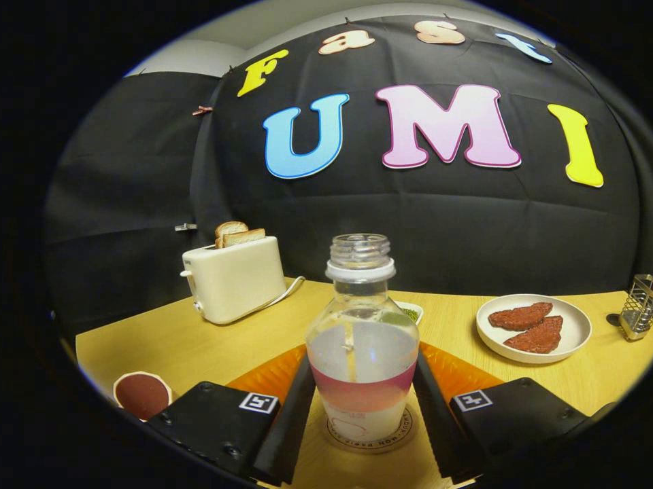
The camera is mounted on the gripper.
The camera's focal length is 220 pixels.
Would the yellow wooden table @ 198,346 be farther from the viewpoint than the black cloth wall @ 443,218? No
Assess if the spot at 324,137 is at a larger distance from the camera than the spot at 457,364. Yes
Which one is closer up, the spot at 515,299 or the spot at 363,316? spot at 363,316
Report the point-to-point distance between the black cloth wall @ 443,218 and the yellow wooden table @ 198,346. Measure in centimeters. 58.5
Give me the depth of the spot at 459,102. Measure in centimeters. 36.4
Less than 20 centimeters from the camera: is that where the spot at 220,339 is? No
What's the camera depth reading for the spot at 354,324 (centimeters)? 9.8
